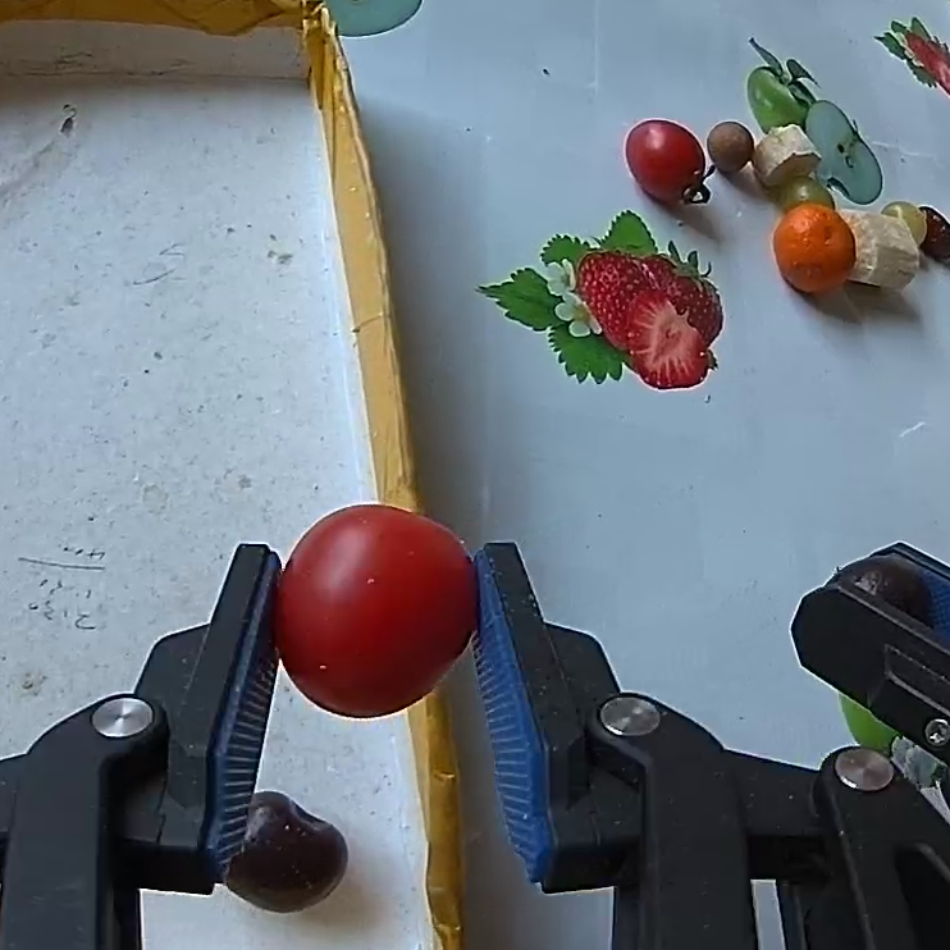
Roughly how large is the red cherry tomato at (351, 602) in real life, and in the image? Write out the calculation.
Actual size ~ 2.9 cm
Endpoints: (282, 572), (461, 651)
Size in the image = sqrt((461 - 282)**2 + (651 - 572)**2) = 196 px
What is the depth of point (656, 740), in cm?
7.4
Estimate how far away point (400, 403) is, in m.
0.18
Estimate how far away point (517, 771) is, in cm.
7.9
